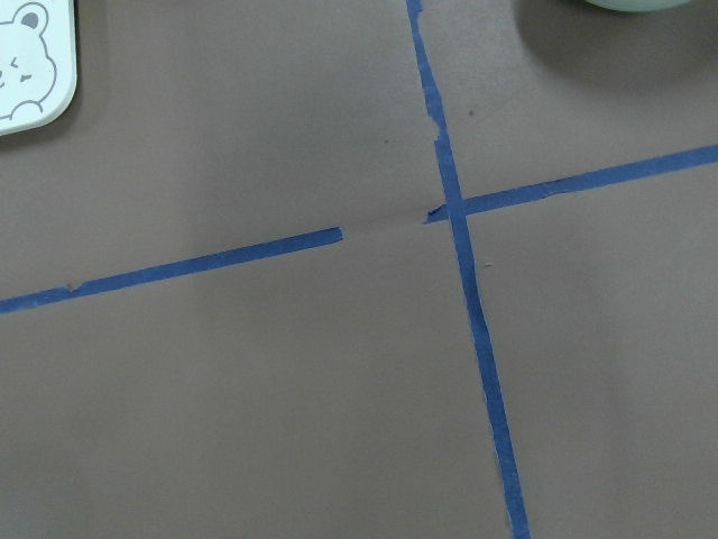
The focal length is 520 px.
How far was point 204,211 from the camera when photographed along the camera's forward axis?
1.140ft

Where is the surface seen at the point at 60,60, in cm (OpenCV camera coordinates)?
(-21.9, -15.2, 37.7)

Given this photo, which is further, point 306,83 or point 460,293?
point 306,83

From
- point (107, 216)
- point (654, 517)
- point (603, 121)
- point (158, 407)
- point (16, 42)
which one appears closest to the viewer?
point (654, 517)

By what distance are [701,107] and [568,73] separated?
0.254ft

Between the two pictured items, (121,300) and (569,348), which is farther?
(121,300)

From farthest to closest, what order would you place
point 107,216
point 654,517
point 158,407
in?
point 107,216 → point 158,407 → point 654,517

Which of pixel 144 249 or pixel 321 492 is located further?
pixel 144 249

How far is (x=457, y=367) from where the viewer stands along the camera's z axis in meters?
0.307

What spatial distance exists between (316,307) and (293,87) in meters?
0.148

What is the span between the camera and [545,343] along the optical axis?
0.985 feet

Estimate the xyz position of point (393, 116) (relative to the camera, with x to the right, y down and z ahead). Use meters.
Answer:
(0.021, -0.097, 0.332)

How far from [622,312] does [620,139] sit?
102 mm

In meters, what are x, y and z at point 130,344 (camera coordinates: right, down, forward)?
(-0.153, 0.051, 0.347)

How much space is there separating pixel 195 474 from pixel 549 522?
0.214 m

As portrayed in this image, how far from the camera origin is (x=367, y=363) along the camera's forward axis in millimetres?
317

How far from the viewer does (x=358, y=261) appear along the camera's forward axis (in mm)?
325

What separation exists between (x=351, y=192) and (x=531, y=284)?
12.3 cm

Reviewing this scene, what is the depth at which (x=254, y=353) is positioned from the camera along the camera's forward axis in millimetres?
331

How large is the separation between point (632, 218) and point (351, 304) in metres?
0.172

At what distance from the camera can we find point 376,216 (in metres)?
0.326

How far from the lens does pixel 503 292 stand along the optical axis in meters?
0.307

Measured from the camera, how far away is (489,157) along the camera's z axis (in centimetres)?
31.8
